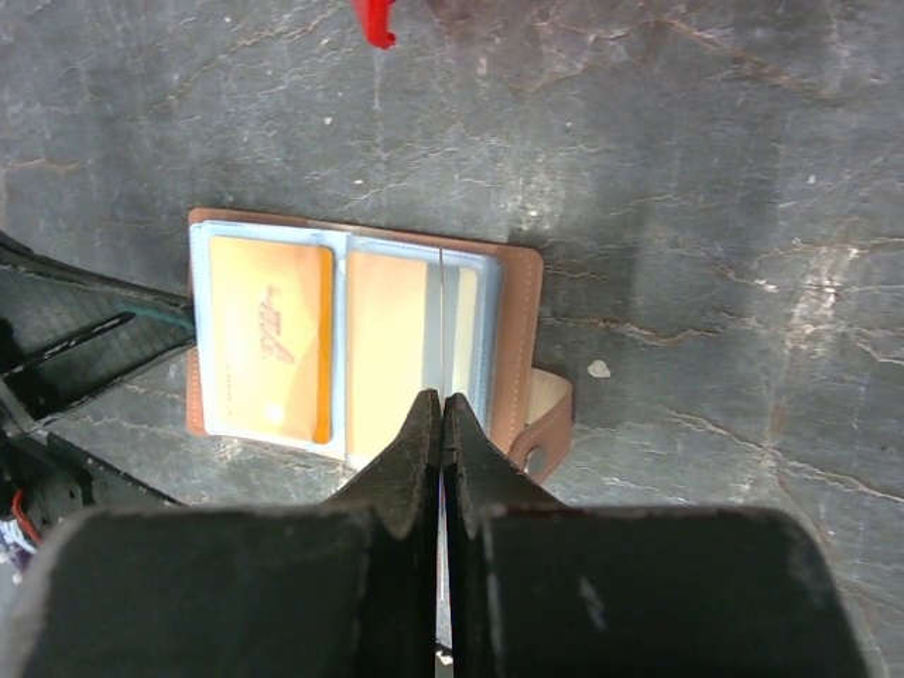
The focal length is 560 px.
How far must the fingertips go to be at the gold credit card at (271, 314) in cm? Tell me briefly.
10.9 centimetres, roughly.
